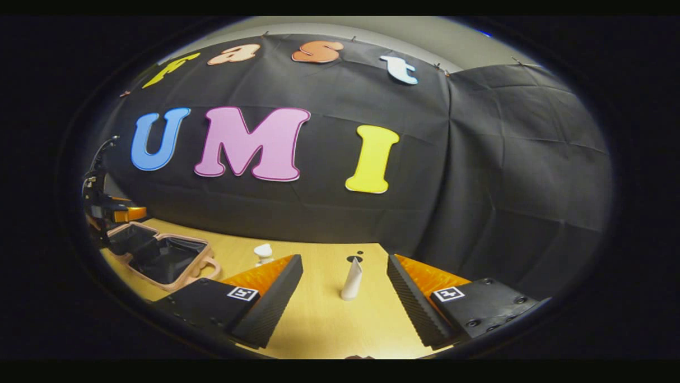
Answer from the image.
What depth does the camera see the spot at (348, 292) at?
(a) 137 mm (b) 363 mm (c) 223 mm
(b)
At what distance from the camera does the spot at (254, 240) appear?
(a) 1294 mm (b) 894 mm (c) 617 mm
(c)
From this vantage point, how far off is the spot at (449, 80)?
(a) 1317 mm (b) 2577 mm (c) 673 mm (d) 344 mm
(c)
